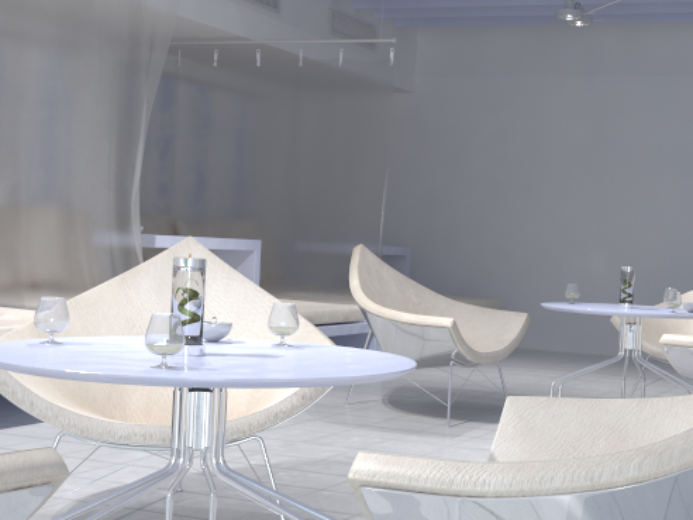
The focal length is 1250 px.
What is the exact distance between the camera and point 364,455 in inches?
69.7

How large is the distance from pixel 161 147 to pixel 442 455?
164 inches

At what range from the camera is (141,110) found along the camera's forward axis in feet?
18.3

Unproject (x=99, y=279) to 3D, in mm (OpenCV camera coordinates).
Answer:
(-1068, 88, 5610)

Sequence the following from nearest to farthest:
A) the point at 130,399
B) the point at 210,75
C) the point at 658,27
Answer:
the point at 130,399
the point at 210,75
the point at 658,27

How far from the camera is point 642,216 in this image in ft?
30.5

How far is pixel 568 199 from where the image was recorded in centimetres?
956

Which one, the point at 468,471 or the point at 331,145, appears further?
the point at 331,145

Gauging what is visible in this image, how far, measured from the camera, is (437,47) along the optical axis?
10.1m

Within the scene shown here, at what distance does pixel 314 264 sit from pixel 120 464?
3.56m

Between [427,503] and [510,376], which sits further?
[510,376]

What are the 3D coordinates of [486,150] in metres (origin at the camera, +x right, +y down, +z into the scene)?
(1.11, -0.87, 9.88)

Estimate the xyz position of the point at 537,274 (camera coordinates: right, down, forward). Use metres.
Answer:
(1.49, 0.11, 9.67)

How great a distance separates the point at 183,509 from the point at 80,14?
9.46ft

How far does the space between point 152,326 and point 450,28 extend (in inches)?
322

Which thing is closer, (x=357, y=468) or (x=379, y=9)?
(x=357, y=468)

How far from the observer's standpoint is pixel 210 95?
799 centimetres

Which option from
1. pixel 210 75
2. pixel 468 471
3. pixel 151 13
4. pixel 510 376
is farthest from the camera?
pixel 210 75

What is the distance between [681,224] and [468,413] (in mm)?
4037

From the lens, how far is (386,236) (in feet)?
33.7

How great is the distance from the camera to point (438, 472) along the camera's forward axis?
66.6 inches

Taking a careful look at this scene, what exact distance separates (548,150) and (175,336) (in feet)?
25.5

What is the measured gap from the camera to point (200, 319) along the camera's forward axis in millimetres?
2441
